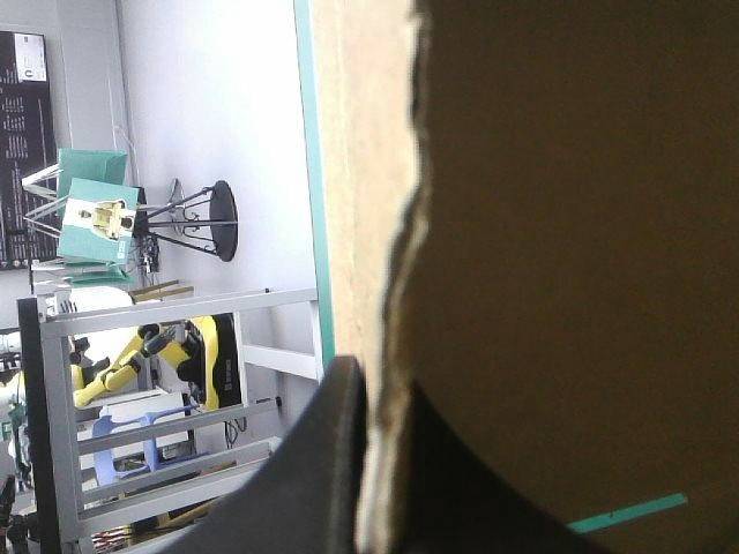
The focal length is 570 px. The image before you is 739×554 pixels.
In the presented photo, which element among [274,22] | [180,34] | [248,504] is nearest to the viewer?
[248,504]

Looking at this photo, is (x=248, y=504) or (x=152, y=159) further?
(x=152, y=159)

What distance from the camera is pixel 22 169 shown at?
3960 mm

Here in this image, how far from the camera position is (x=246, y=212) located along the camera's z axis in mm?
2958

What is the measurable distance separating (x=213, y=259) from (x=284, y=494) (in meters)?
3.407

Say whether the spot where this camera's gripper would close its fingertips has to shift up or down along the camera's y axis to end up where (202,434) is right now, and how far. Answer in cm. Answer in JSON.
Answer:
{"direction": "down", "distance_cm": 120.0}

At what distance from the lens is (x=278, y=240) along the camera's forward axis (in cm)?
268.8

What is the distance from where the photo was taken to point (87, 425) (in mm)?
3340

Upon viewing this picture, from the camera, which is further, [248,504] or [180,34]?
[180,34]

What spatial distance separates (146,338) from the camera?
11.279ft

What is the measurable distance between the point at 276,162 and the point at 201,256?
1.138m

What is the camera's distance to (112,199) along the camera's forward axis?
9.996ft

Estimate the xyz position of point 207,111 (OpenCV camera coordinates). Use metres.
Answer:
(-0.905, -0.791, 3.298)

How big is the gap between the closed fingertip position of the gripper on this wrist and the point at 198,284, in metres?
3.641

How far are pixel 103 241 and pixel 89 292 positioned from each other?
43.4 centimetres

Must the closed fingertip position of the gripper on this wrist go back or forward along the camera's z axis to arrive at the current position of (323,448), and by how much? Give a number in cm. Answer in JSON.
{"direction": "back", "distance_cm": 3.9}

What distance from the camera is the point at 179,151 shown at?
371.7 cm

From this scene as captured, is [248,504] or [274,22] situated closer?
[248,504]

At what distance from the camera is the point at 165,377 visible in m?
3.686

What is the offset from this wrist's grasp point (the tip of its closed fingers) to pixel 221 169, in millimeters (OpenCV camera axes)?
(-802, -476, 3070)

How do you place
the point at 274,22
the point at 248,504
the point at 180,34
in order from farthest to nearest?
the point at 180,34 > the point at 274,22 > the point at 248,504

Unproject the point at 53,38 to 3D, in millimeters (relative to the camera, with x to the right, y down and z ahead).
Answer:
(-2228, -1508, 4136)

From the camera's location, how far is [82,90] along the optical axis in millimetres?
4225

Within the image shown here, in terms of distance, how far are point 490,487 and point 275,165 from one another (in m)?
2.667

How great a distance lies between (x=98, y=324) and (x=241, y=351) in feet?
5.667

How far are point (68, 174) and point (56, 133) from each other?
1.339 metres

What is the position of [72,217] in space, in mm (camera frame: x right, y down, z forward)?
(-1497, -159, 2949)
